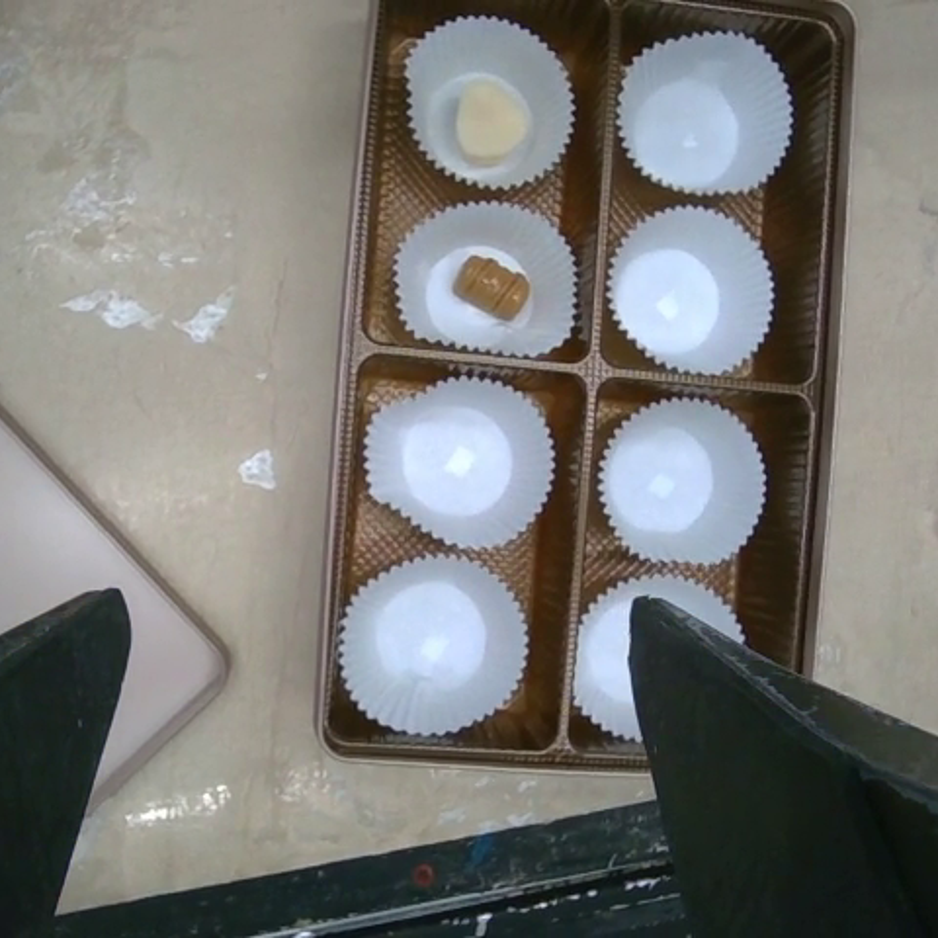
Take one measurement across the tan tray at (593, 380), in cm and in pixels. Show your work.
True span ≈ 20.0 cm
Edge pixels: (343, 364), (828, 396)
Span in the image = √((828 − 343)² + (396 − 364)²) = 486 px
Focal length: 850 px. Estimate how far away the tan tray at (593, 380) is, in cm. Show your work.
Depth = focal length × true span / span in the image = 850 × 20.0 / 486 = 35.0 cm
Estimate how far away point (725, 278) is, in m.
0.371
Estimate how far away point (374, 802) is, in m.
0.380
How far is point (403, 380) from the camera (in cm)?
35.6
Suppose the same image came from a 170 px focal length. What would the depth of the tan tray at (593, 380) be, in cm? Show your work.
Depth = focal length × true span / span in the image = 170 × 20.0 / 486 = 7.0 cm
